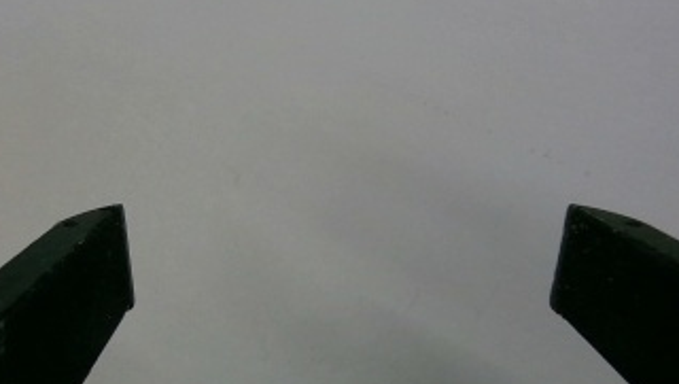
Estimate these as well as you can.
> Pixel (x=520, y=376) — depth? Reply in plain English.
Estimated at 5.0 inches.
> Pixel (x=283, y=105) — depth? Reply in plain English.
Estimated at 7.8 inches.
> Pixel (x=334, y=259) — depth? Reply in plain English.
Estimated at 5.9 inches.
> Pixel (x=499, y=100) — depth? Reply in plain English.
Estimated at 7.9 inches.
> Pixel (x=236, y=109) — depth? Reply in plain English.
Estimated at 7.7 inches.
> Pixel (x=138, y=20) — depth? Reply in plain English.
Estimated at 9.6 inches.
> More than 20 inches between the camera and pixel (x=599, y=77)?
No.
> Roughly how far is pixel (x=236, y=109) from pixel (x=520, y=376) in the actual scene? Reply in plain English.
Estimated: 5.6 inches.
